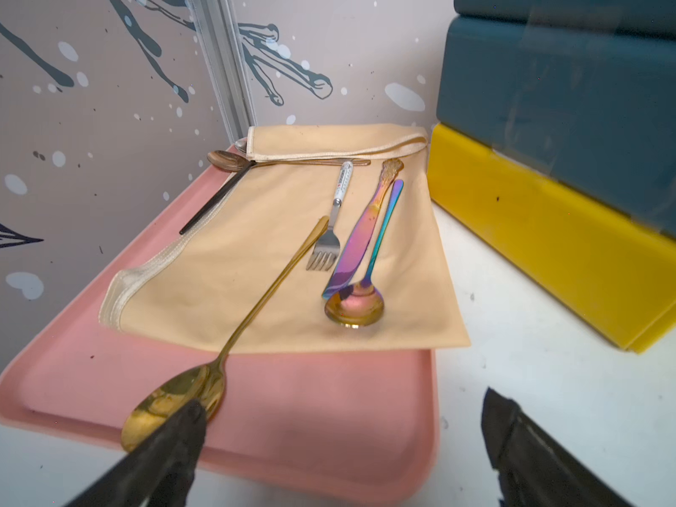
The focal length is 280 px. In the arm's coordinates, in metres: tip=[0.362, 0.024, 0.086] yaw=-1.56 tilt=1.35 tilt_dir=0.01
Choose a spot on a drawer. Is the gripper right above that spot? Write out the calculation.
Drawer: pixel (577, 183)
Going straight down, the gripper lands at: (349, 475)
Offset right in the image ≈ 0.134 m
Offset up in the image ≈ 0.106 m
Image right, in the arm's axes = (cos(yaw), sin(yaw)) = (cos(-1.56), sin(-1.56)) = (0.011, -1.000)
Image up, in the arm's axes = (-sin(yaw), cos(yaw)) = (1.000, 0.011)
Move = offset right × image right + offset up × image up = 0.134 × (0.011, -1.000) + 0.106 × (1.000, 0.011) = (0.107, -0.133) m
Target = tip + move = (0.362, 0.024) + (0.107, -0.133) = (0.469, -0.109) m
Length of the move = √(0.107² + (-0.133)²) = 0.171 m
Lined up (within 0.02 m)? 0.171 ≥ 0.02, so no
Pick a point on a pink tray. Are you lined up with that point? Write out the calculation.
Pink tray: pixel (73, 382)
Going straight down, the gripper lands at: (349, 475)
Offset right in the image ≈ -0.173 m
Offset up in the image ≈ 0.047 m
Image right, in the arm's axes = (cos(yaw), sin(yaw)) = (cos(-1.56), sin(-1.56)) = (0.011, -1.000)
Image up, in the arm's axes = (-sin(yaw), cos(yaw)) = (1.000, 0.011)
Move = offset right × image right + offset up × image up = -0.173 × (0.011, -1.000) + 0.047 × (1.000, 0.011) = (0.045, 0.174) m
Target = tip + move = (0.362, 0.024) + (0.045, 0.174) = (0.407, 0.198) m
Length of the move = √(0.045² + 0.174²) = 0.180 m
Lined up (within 0.02 m)? 0.180 ≥ 0.02, so no
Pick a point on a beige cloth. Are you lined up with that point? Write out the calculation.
Beige cloth: pixel (249, 263)
Going straight down, the gripper lands at: (349, 475)
Offset right in the image ≈ -0.083 m
Offset up in the image ≈ 0.140 m
Image right, in the arm's axes = (cos(yaw), sin(yaw)) = (cos(-1.56), sin(-1.56)) = (0.011, -1.000)
Image up, in the arm's axes = (-sin(yaw), cos(yaw)) = (1.000, 0.011)
Move = offset right × image right + offset up × image up = -0.083 × (0.011, -1.000) + 0.140 × (1.000, 0.011) = (0.139, 0.085) m
Target = tip + move = (0.362, 0.024) + (0.139, 0.085) = (0.501, 0.109) m
Length of the move = √(0.139² + 0.085²) = 0.163 m
Lined up (within 0.02 m)? 0.163 ≥ 0.02, so no
